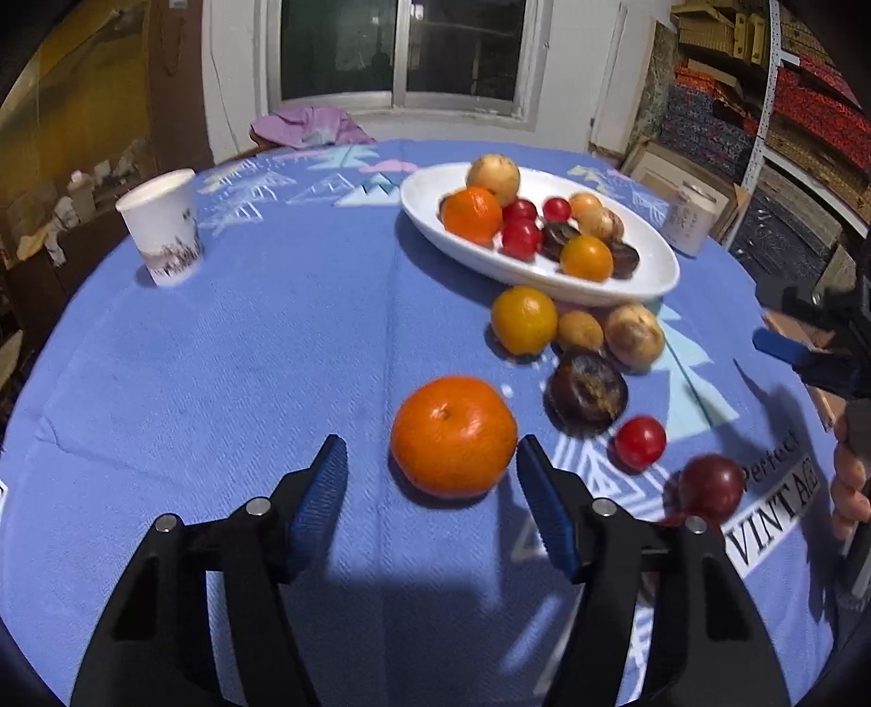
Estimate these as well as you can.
- Sorting objects by depth in ascending order, with depth measured from the camera, which comes last, the dark brown wrinkled fruit seen at (588, 394) or the small red fruit seen at (558, 209)?
- the small red fruit
- For someone standing behind the camera and looking the same way, is the dark brown wrinkled fruit seen at (588, 394) to their left or right?
- right
